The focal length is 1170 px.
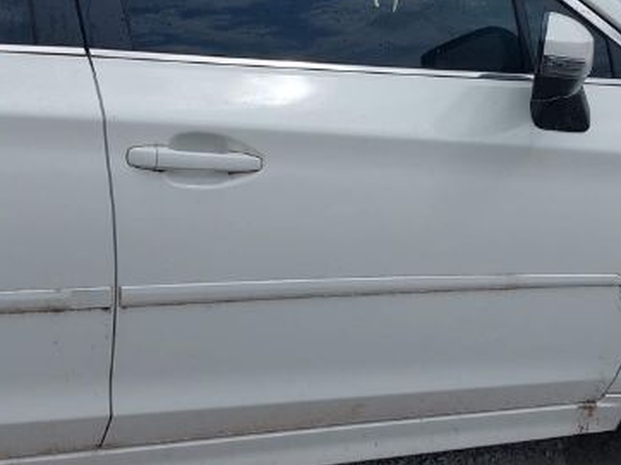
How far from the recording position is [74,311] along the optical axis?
2384 mm

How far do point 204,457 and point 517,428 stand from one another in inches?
31.2

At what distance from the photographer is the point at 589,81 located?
2715mm

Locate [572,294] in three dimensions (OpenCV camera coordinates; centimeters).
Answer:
(61, 14, 274)

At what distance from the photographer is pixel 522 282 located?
2674mm

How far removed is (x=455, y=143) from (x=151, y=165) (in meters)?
0.66

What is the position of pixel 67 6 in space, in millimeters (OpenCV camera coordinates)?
(-491, -459, 2358)

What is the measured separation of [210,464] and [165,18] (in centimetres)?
100

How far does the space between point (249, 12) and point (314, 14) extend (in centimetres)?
15

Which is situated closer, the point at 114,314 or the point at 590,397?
the point at 114,314

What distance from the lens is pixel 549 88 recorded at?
8.23 ft

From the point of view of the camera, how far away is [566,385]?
2.88m

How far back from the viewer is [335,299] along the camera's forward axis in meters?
2.54

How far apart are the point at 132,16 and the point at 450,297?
93cm

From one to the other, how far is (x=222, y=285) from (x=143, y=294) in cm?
16

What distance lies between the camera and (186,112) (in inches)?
92.7

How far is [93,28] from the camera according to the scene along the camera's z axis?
7.78ft

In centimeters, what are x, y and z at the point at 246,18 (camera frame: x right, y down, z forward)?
(-14, -46, 251)

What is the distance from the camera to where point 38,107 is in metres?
2.27
